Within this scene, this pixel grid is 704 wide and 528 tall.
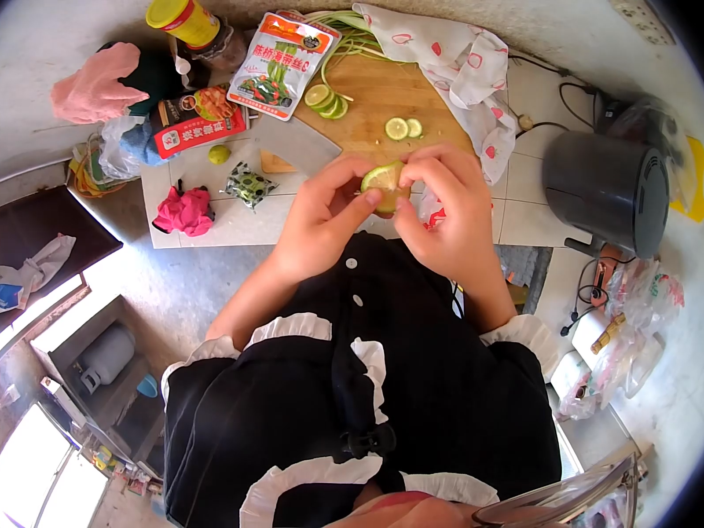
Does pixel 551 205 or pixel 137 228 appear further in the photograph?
pixel 137 228

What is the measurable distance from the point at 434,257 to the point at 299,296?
0.170 metres

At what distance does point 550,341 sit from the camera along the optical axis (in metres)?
0.276

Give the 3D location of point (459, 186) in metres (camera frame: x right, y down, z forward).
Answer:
(0.077, -0.055, 0.176)

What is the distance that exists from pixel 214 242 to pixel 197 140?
254 mm

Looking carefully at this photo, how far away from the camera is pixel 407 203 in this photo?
0.215 metres

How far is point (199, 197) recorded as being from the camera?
51.0 cm

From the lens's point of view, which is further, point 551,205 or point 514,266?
point 514,266

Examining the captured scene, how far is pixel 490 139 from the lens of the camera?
0.483 m

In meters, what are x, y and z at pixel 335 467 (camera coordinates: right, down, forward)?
(-0.008, 0.131, 0.137)

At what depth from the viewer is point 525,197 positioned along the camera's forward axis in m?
0.566

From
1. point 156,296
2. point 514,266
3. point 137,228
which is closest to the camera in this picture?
point 514,266

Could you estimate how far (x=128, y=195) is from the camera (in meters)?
1.308

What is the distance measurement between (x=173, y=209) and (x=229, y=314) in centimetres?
37.0

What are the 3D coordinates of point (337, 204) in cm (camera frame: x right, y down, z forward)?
(-1.3, -5.4, 24.3)

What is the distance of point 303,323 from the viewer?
24.5 centimetres

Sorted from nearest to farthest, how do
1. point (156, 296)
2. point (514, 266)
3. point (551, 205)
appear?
point (551, 205) < point (514, 266) < point (156, 296)

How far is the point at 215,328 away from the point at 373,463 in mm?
247

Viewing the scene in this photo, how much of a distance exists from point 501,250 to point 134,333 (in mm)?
2688

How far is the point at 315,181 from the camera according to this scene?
0.204m

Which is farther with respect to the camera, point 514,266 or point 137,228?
point 137,228

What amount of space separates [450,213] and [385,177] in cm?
6.0

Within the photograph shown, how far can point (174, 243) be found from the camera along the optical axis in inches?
23.25
